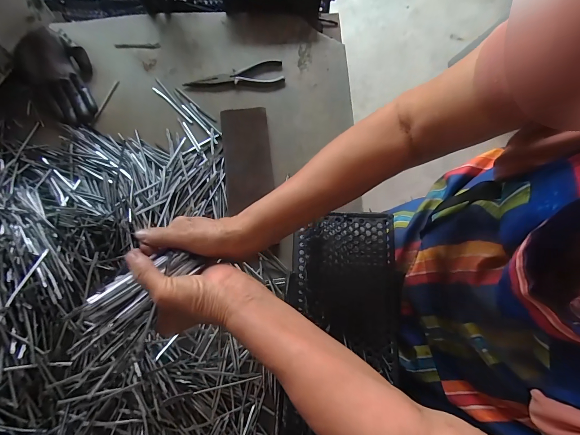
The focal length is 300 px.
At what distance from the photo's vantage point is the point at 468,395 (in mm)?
421

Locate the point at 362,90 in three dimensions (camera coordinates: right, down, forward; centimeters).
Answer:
(27.8, -48.5, 114.1)

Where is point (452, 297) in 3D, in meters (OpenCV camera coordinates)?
(0.211, 0.103, 0.387)

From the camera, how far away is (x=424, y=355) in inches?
18.29

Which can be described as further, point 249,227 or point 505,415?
point 505,415

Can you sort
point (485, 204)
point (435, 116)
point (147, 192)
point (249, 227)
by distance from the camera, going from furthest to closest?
1. point (147, 192)
2. point (485, 204)
3. point (249, 227)
4. point (435, 116)

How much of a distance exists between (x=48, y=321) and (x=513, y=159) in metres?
0.613

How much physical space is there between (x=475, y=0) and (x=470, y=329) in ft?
4.661

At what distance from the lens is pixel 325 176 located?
0.328m

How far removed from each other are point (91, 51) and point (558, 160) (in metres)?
0.752

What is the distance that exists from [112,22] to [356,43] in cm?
85.6

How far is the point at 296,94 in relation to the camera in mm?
564

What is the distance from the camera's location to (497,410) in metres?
0.399

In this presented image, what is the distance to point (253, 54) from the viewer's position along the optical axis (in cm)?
58.0

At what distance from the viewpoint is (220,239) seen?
1.044ft

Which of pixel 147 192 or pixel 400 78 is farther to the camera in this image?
pixel 400 78

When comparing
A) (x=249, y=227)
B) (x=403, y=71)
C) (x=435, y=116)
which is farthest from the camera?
(x=403, y=71)

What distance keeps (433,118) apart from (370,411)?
265 mm

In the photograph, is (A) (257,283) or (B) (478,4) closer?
(A) (257,283)

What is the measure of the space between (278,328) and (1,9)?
673 millimetres

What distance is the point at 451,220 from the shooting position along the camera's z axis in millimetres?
401

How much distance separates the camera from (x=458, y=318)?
0.385m

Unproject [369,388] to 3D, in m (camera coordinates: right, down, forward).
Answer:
(0.069, 0.148, 0.259)
